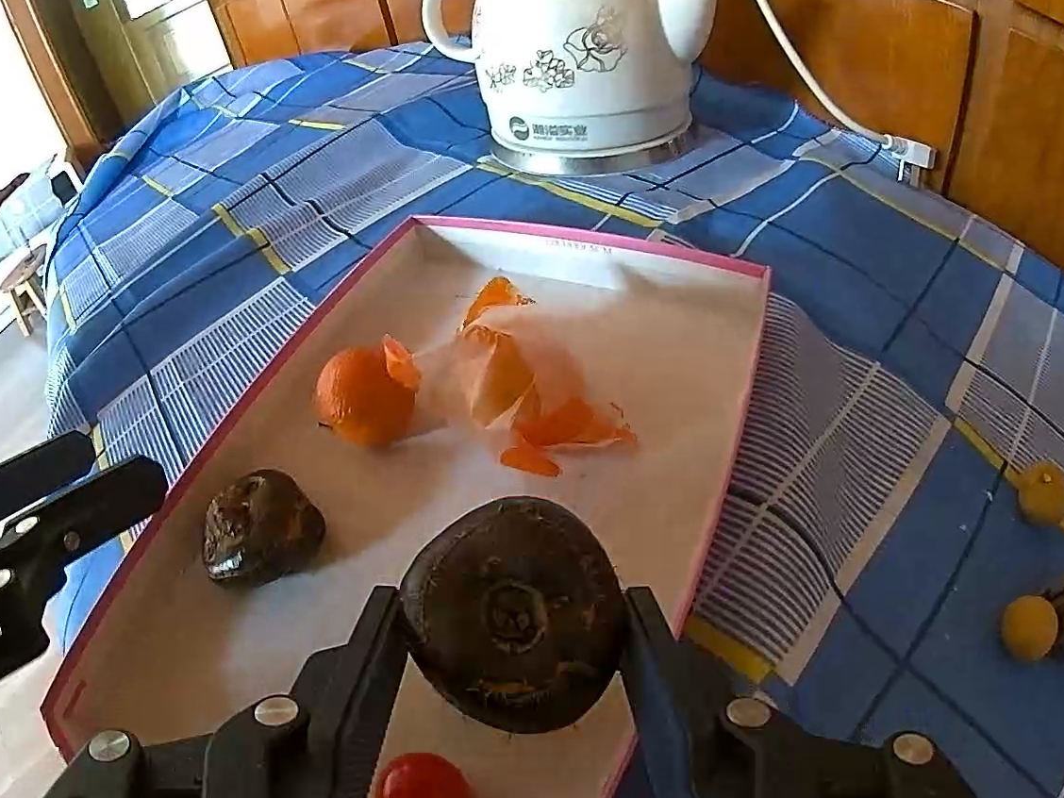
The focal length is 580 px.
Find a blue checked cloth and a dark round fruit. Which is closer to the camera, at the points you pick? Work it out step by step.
Blue checked cloth: at (928, 359), depth ≈ 21.8 cm
Dark round fruit: at (514, 610), depth ≈ 10.2 cm
Comparison: 10.2 < 21.8
Closer to the camera: dark round fruit
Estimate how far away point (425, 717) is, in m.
0.165
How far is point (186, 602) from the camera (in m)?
0.201
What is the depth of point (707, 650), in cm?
16.2
